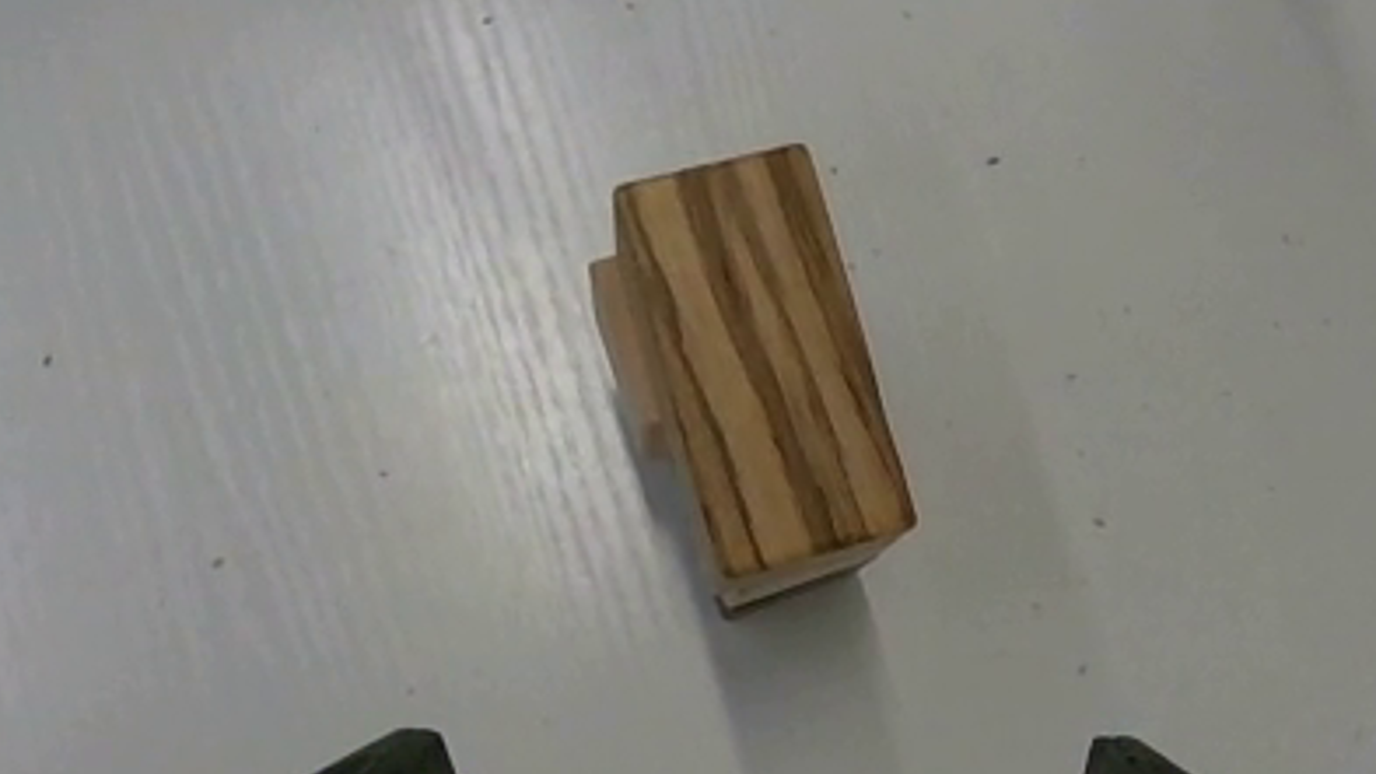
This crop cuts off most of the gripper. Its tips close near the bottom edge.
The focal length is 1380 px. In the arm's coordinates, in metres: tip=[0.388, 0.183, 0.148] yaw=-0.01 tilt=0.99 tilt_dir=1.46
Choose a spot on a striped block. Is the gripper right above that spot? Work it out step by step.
Striped block: pixel (768, 372)
Spot straight below the gripper: (694, 753)
Error right in the picture: about 0.004 m
Error up in the picture: about 0.055 m
Picture right, in the arm's axes = (cos(yaw), sin(yaw)) = (cos(-0.01), sin(-0.01)) = (1.000, -0.010)
Picture up, in the arm's axes = (-sin(yaw), cos(yaw)) = (0.010, 1.000)
Move = error right * picture right + error up * picture up = 0.004 * (1.000, -0.010) + 0.055 * (0.010, 1.000) = (0.005, 0.055) m
Target = tip + move = (0.388, 0.183) + (0.005, 0.055) = (0.393, 0.238) m
Distance to move = sqrt(0.005^2 + 0.055^2) = 0.055 m
Lined up (within 0.02 m)? 0.055 >= 0.02, so no
